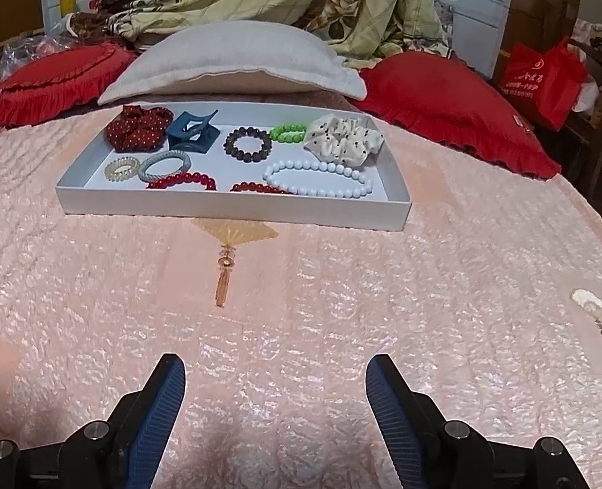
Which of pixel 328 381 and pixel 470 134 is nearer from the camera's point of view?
pixel 328 381

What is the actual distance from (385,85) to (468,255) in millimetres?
381

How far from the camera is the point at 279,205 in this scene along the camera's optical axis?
29.2 centimetres

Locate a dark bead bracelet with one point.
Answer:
[247,145]

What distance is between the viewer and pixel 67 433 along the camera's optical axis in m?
0.148

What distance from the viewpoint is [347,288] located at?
0.260 metres

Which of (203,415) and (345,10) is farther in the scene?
(345,10)

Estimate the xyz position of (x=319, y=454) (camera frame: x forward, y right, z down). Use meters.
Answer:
(0.167, 0.012, 0.115)

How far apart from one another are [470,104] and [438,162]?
0.159 metres

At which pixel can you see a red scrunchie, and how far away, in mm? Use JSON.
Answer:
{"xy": [140, 126], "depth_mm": 377}

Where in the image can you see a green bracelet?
[287,134]

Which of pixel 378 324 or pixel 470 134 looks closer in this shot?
pixel 378 324

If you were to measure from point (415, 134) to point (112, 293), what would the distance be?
47.2cm

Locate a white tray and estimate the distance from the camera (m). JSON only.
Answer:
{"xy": [233, 213], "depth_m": 0.298}

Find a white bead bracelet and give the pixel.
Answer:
(315, 178)

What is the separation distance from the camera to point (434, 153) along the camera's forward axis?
0.465 m

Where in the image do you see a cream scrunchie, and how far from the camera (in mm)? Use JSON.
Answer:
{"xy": [341, 138], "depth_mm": 399}

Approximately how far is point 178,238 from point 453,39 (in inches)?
50.10

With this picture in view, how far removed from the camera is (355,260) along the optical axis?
284 mm

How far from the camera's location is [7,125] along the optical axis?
17.98 inches

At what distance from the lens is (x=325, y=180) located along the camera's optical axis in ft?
1.189

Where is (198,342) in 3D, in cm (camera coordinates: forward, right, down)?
(21.0, -6.6, 6.3)

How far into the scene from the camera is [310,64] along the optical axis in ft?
1.546
